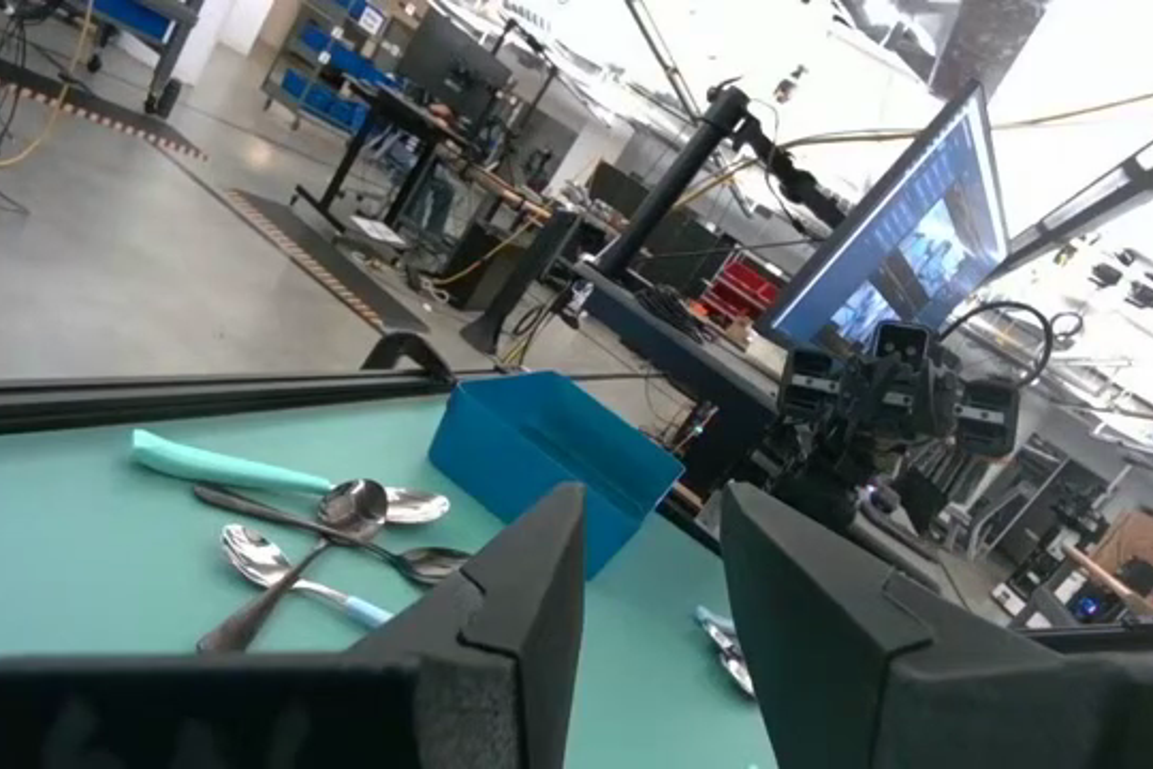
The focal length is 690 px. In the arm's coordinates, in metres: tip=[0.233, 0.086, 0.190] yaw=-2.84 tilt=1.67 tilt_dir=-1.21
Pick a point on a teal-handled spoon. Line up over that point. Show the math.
Teal-handled spoon: pixel (225, 462)
Spot straight below the gripper: below the image
Error right in the image ≈ -0.135 m
Error up in the image ≈ 0.260 m
Image right, in the arm's axes = (cos(yaw), sin(yaw)) = (cos(-2.84), sin(-2.84)) = (-0.955, -0.297)
Image up, in the arm's axes = (-sin(yaw), cos(yaw)) = (0.297, -0.955)
Move = error right · image right + error up · image up = -0.135 · (-0.955, -0.297) + 0.260 · (0.297, -0.955) = (0.206, -0.208) m
Target = tip + move = (0.233, 0.086) + (0.206, -0.208) = (0.439, -0.122) m
Distance to move = √(0.206² + (-0.208)²) = 0.293 m
Lined up to begin with (within 0.02 m)? 0.293 ≥ 0.02, so no
